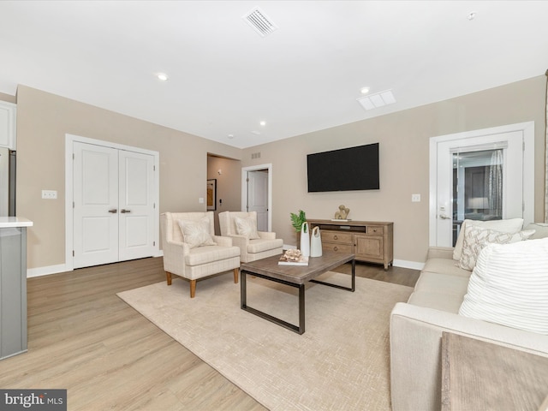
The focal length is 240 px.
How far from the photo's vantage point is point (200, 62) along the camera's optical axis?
2.57 meters

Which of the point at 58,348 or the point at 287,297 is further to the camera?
the point at 287,297

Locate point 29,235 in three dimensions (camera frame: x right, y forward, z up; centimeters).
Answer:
(-329, 318, -40)

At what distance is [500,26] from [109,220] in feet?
17.6

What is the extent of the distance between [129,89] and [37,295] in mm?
2695

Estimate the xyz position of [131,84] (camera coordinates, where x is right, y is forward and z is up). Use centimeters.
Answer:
(-185, 307, 157)

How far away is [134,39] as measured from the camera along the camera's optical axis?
2.24 m

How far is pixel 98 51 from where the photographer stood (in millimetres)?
2408

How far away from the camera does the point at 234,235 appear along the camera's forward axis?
3.57 meters

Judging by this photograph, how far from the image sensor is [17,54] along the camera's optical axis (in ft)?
8.16

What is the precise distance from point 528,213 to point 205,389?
3.97 meters

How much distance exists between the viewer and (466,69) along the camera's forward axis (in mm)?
2693

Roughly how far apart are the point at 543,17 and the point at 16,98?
5889mm

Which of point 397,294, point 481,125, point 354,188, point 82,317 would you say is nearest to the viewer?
point 82,317

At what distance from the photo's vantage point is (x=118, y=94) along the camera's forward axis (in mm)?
3357

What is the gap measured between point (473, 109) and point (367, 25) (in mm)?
2291

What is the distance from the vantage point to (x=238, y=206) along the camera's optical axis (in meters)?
6.43

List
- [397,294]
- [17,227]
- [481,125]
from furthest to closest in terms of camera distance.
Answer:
1. [481,125]
2. [397,294]
3. [17,227]

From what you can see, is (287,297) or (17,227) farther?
(287,297)

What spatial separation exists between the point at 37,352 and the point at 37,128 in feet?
10.2

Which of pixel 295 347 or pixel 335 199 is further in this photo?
pixel 335 199

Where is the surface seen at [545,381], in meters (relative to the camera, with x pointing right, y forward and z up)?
(0.67, 0.59, -0.44)

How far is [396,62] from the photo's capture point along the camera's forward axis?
2.55 m
